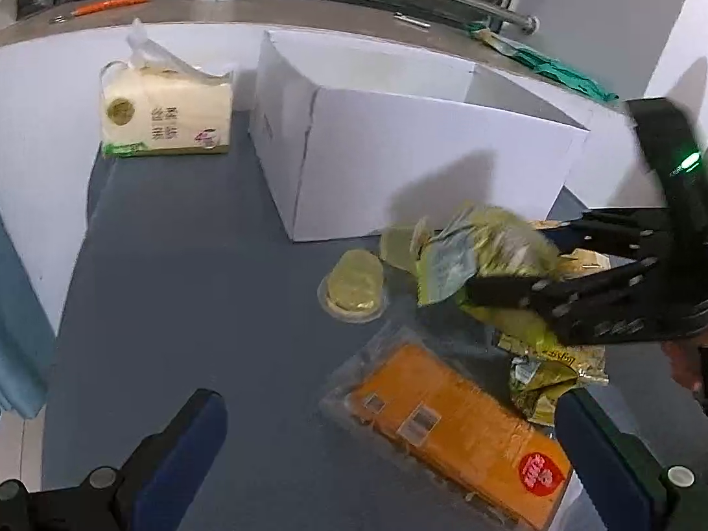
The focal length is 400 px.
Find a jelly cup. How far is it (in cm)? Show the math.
Location: (354, 283)
Edges: (332, 268), (384, 310)
Apparent size = √((384 - 332)² + (310 - 268)²) = 67 px
Real size ≈ 4.5 cm
Depth = focal length · real size / apparent size = 400 · 4.5 / 67 = 26.9 cm
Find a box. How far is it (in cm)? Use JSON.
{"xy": [413, 163], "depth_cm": 28.2}
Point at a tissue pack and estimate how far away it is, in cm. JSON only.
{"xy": [165, 117], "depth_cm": 30.2}
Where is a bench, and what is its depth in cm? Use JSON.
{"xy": [194, 281], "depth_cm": 23.3}
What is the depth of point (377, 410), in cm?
19.3
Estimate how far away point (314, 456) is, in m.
0.176
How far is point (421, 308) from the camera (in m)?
0.272
